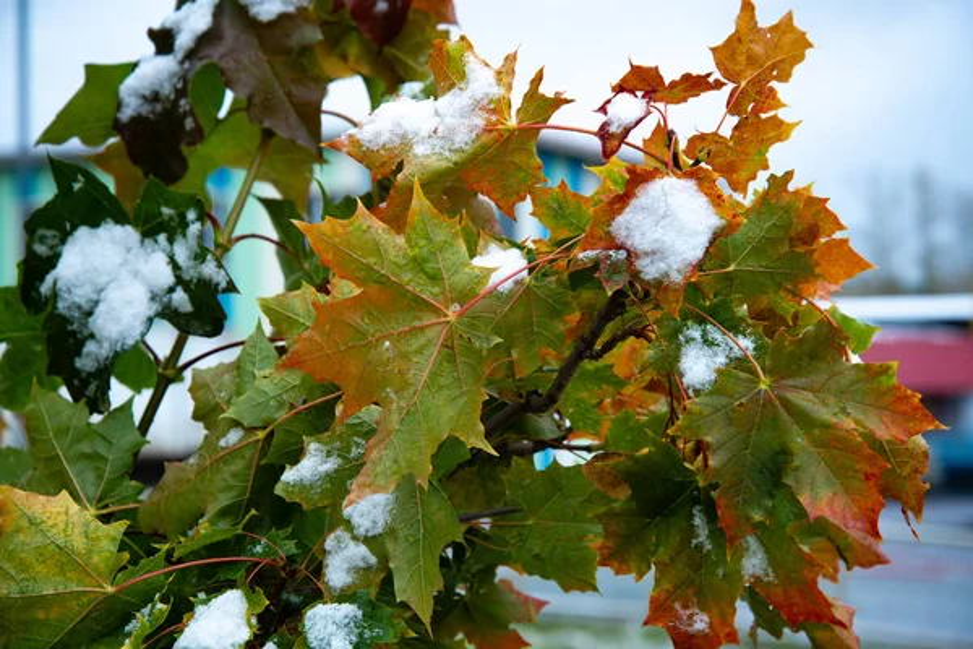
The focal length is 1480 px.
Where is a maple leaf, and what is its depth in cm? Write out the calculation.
Location: (399, 338)
Opposite edges: (415, 192), (415, 477)
Apparent span = 477 - 192 = 285 px
True span ≈ 11.9 cm
Distance = focal length * true span / apparent span = 1480 * 11.9 / 285 = 61.8 cm
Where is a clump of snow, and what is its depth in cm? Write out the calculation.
Location: (120, 286)
Opposite edges: (60, 313), (200, 244)
Apparent span = sqrt((200 - 60)^2 + (313 - 244)^2) = 156 px
True span ≈ 8.4 cm
Distance = focal length * true span / apparent span = 1480 * 8.4 / 156 = 79.7 cm
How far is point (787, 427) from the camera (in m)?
0.617
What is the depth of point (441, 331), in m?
0.623
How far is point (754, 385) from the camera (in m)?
0.622
